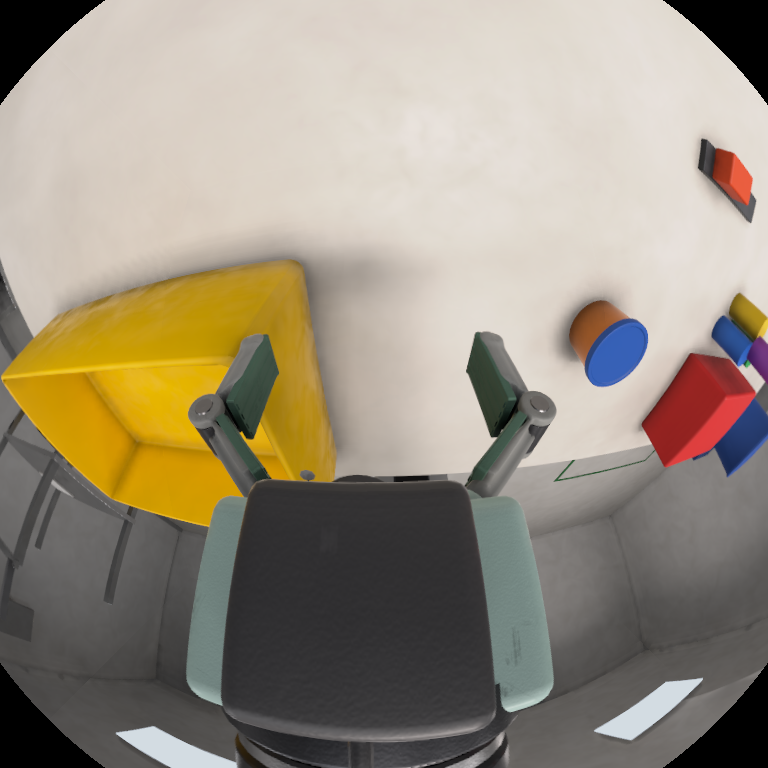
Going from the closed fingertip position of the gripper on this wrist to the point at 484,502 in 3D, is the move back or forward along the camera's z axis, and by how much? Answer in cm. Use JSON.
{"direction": "back", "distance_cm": 8.0}

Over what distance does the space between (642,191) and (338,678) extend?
1.373ft

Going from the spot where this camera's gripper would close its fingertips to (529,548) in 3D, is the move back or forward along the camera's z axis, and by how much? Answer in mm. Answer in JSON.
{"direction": "back", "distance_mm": 89}

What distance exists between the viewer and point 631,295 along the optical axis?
0.269m

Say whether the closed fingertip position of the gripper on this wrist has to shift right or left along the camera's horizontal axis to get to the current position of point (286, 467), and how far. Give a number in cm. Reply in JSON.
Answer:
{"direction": "left", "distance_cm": 7.2}

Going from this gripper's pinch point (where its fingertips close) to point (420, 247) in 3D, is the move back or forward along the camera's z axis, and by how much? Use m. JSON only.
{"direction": "forward", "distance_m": 0.115}

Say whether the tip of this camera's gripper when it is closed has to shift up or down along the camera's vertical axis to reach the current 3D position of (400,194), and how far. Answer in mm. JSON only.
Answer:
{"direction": "up", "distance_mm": 152}

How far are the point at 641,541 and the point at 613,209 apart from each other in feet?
21.180

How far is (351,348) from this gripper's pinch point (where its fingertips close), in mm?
201

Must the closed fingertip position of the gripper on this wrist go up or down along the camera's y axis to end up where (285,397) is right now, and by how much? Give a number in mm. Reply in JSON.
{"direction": "down", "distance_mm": 26}

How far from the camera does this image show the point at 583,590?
3.357 meters

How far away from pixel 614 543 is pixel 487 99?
6957 millimetres

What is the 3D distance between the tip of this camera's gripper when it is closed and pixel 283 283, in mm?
126

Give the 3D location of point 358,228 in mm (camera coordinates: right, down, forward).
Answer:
(-23, -143, 236)

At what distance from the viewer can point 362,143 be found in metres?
0.181

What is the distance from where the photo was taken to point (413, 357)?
0.343m

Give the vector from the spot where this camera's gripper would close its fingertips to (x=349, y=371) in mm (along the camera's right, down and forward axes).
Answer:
(-37, 0, 221)

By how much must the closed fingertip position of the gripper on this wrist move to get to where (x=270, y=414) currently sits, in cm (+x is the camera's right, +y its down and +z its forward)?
(-6.9, 3.6, 4.4)

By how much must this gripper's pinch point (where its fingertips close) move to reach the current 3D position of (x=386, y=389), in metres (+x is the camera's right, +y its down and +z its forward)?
(0.009, 0.023, 0.244)

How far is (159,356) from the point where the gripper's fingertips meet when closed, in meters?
0.133
